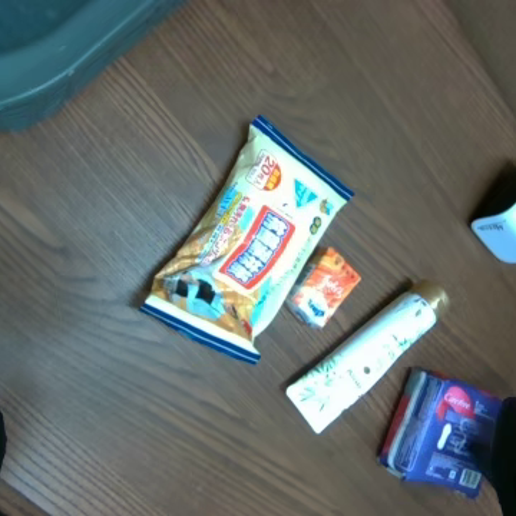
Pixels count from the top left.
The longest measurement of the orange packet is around 79 mm.
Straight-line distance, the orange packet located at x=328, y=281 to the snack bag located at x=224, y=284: 115 mm.
